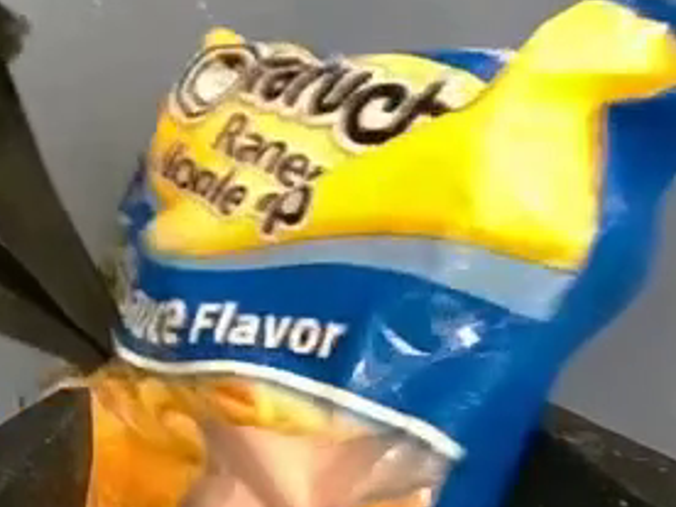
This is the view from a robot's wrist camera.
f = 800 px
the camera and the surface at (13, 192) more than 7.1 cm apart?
Yes
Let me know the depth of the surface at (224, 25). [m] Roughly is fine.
~0.21 m
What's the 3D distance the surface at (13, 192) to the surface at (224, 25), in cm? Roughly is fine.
~8 cm
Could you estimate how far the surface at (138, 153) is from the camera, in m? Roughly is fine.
~0.21 m
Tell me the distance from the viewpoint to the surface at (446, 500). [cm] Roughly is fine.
~9 cm
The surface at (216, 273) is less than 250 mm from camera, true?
Yes
